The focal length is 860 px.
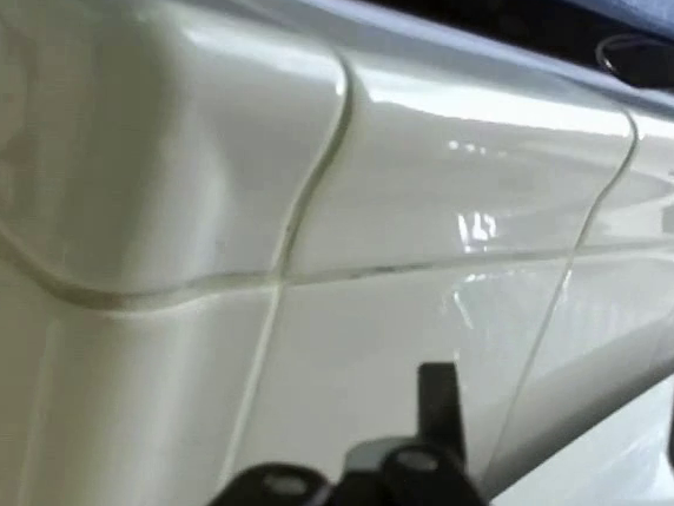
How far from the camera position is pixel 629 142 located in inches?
11.81

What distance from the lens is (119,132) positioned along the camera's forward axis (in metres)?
0.155

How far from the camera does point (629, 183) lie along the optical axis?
31.8cm

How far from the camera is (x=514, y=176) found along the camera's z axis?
25.4 cm

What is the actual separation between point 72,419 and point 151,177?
5.2cm

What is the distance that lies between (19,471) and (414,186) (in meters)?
0.112

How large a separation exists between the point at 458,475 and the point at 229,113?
8.0cm

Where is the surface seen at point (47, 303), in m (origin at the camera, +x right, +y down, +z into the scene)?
(-0.054, 0.010, 0.166)

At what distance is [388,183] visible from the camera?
21.2 centimetres

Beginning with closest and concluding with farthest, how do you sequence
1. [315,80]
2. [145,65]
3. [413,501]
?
[413,501] → [145,65] → [315,80]

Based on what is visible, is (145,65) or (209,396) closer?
(145,65)

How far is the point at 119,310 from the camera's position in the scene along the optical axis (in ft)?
0.546

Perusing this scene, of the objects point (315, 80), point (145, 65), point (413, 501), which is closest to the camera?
point (413, 501)

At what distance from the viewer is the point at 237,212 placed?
0.587 ft

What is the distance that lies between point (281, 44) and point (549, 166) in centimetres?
12.4

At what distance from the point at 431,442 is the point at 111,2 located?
91 millimetres

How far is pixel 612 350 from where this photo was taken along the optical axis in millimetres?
397

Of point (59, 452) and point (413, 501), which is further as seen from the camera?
point (59, 452)

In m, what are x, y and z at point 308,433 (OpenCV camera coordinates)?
(-0.008, 0.050, 0.238)

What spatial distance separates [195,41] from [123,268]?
0.043 metres

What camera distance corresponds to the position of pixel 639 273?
1.228 ft

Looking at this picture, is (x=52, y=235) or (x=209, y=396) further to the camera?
(x=209, y=396)

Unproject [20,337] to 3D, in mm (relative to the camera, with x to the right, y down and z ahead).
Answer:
(-61, 17, 172)
